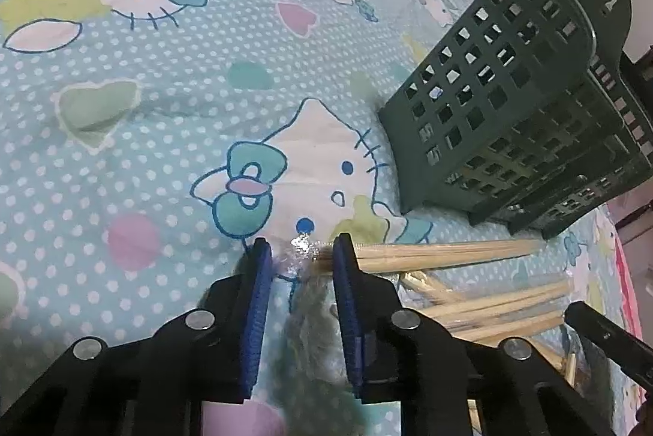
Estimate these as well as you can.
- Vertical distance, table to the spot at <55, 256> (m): 0.00
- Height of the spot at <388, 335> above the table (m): 0.04
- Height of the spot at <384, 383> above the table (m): 0.05
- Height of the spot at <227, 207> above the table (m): 0.00
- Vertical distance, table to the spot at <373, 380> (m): 0.05
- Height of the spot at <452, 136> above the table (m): 0.03
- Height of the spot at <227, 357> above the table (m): 0.03
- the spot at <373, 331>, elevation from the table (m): 0.04
